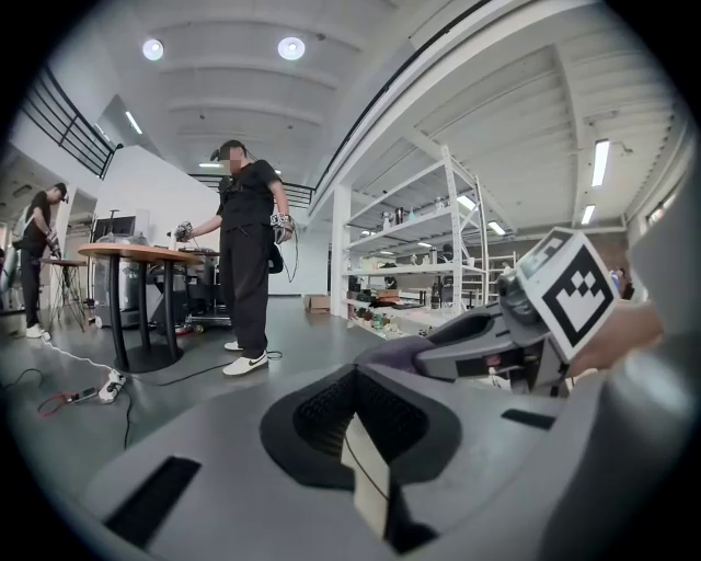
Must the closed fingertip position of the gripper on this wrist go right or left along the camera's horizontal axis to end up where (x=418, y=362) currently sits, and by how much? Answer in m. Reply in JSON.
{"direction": "right", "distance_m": 0.061}

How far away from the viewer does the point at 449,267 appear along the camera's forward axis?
3.489ft

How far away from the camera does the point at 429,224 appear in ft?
4.462

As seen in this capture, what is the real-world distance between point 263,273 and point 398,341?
40.48 inches

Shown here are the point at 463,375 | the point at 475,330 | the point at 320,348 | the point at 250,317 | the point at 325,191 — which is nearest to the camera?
the point at 463,375

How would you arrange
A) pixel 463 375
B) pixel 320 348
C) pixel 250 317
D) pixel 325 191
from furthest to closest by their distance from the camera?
pixel 325 191 > pixel 320 348 > pixel 250 317 > pixel 463 375

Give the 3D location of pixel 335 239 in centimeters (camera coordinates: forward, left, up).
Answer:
(278.5, 28.6, 74.5)

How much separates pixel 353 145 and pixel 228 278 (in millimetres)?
2487

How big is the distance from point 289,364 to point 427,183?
196.4 centimetres

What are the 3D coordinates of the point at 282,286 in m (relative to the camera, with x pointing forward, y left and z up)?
(5.473, 2.439, -0.141)

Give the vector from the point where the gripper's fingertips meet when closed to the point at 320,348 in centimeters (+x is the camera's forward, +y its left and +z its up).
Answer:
(127.1, 28.9, -53.3)

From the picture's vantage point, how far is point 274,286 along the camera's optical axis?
534.6 centimetres

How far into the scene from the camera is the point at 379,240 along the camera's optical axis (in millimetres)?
2060

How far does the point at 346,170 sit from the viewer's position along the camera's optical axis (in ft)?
7.855

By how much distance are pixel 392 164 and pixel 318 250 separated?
418.9 centimetres

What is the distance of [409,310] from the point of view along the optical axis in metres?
1.594

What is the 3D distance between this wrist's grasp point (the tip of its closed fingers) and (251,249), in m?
1.066

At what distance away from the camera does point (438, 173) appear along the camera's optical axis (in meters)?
1.190

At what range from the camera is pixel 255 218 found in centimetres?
95.2

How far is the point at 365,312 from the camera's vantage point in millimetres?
2637

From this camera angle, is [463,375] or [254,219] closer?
[463,375]

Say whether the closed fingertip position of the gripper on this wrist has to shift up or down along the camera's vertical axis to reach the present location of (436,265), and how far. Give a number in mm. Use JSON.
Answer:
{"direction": "up", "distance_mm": 181}

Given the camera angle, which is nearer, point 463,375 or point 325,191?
point 463,375

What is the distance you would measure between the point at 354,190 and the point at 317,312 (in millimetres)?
2666

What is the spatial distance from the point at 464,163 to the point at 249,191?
3.170 metres

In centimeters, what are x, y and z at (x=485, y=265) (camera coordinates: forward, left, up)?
(128.4, -123.9, 15.6)

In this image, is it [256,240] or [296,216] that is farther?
[296,216]
